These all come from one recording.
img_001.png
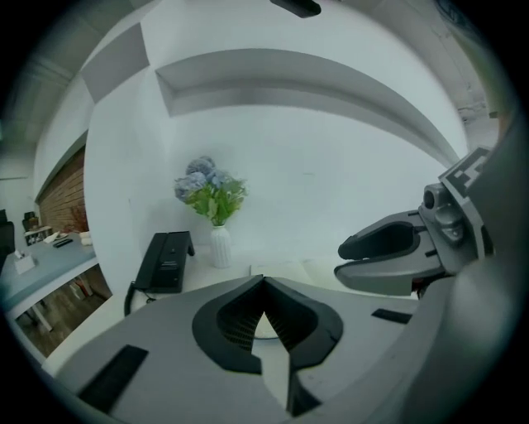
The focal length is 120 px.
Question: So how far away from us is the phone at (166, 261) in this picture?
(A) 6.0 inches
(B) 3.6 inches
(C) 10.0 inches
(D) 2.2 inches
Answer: C

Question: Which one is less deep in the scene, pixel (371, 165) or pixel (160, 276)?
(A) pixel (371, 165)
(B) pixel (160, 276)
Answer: B

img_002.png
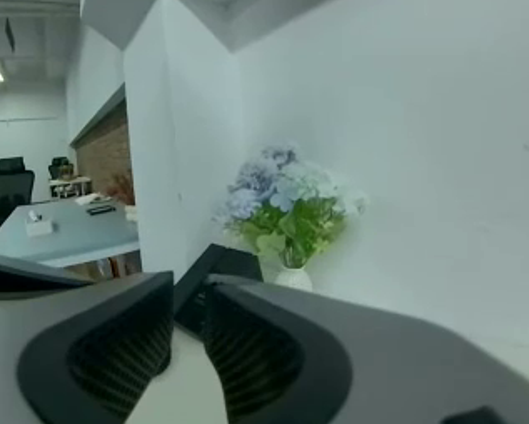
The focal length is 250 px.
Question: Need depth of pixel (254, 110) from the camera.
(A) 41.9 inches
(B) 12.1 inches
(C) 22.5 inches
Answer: C

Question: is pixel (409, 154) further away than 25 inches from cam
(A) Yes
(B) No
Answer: B

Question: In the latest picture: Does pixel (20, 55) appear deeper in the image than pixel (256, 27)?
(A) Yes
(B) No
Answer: A

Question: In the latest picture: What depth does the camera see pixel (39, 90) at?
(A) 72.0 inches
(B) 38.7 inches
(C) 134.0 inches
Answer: C

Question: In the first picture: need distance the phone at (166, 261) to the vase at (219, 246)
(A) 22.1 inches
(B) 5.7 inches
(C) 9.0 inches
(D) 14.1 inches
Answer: B

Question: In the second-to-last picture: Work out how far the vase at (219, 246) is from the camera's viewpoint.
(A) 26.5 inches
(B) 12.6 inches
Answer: B

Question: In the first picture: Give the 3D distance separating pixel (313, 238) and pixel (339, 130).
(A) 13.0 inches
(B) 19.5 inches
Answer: B

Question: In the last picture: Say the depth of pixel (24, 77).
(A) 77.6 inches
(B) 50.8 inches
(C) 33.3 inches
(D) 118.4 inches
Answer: D

